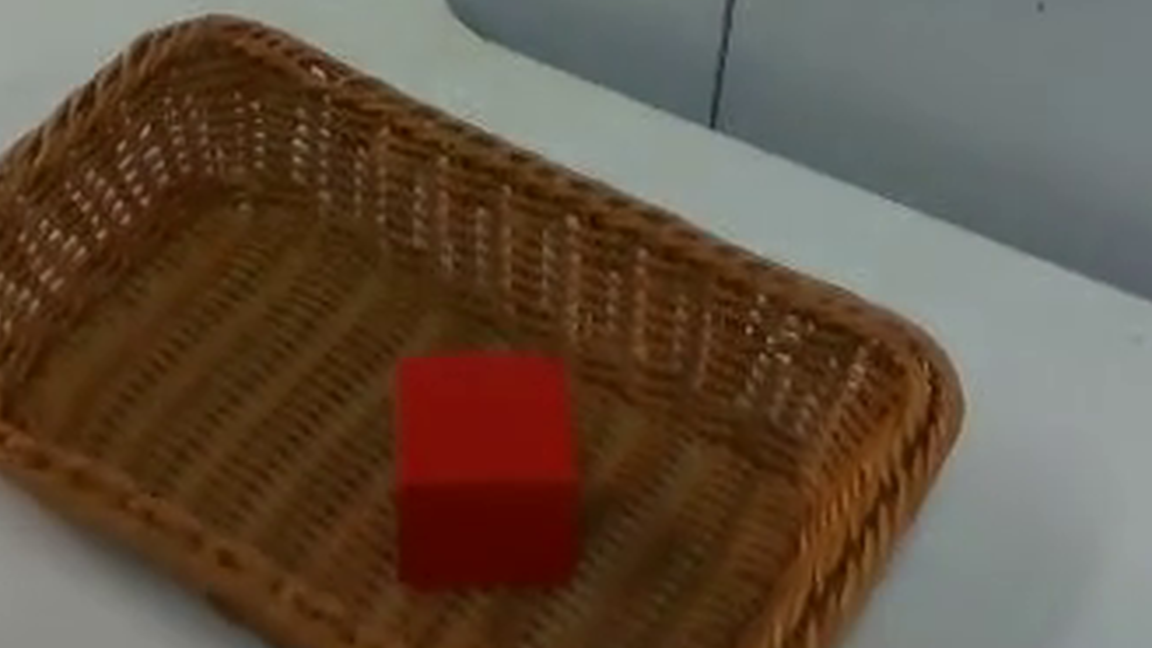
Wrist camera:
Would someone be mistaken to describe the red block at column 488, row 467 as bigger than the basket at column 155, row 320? yes
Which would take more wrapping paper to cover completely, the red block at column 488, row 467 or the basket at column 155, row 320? the basket
